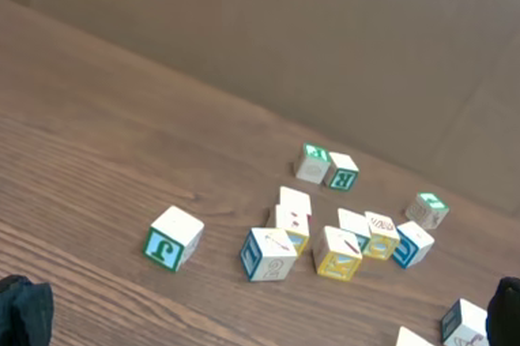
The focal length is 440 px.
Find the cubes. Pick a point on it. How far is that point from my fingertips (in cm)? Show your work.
Where the fingertips would meet: pixel (248, 303), depth ≈ 9.5 cm
Cubes: pixel (340, 240), depth ≈ 37.2 cm
Forward = object depth - fingertip depth = 37.2 - 9.5 = 27.7 cm
Right of the fingertips ≈ 7.5 cm
Down from the fingertips ≈ 4.5 cm
Distance = √(forward² + right² + down²) = √(27.7² + 7.5² + 4.5²) = 29.0 cm
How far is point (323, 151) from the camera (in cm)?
50.0
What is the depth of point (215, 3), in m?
0.608
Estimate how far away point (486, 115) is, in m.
0.576
